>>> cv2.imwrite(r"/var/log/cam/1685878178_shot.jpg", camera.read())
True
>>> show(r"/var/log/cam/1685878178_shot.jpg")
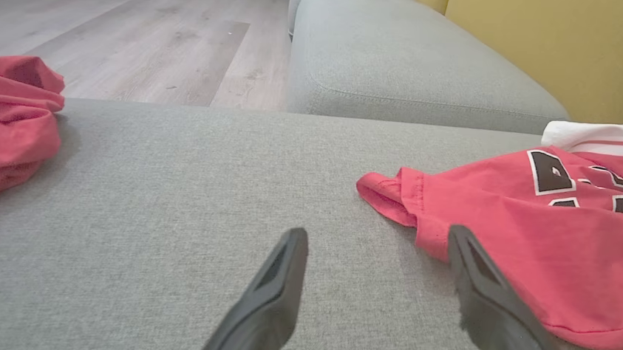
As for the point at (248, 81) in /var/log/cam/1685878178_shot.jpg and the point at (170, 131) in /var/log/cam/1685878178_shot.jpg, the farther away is the point at (248, 81) in /var/log/cam/1685878178_shot.jpg.
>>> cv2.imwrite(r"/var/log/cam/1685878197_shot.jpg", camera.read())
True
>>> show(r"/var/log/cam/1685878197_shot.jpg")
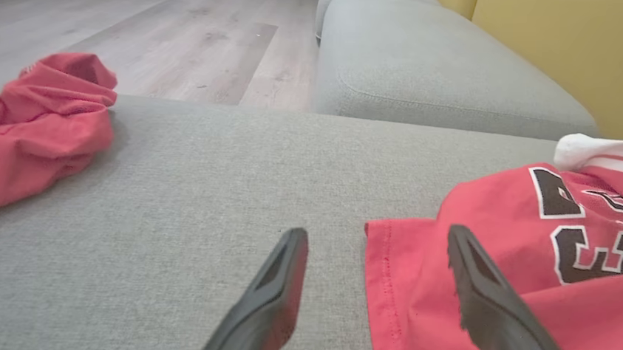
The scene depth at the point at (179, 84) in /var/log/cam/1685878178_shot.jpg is one thousand four hundred thirty-two millimetres.
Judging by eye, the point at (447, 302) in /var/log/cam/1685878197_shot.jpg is one hundred seventy-one millimetres from the camera.
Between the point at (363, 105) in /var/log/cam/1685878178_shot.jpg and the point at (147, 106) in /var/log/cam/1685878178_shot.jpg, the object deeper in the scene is the point at (363, 105) in /var/log/cam/1685878178_shot.jpg.
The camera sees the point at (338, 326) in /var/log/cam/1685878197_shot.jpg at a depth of one hundred ninety-one millimetres.
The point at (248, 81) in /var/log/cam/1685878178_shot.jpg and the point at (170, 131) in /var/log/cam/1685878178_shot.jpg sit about one thousand two hundred twenty-four millimetres from each other.
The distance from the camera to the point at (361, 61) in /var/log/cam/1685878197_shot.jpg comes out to seven hundred twelve millimetres.
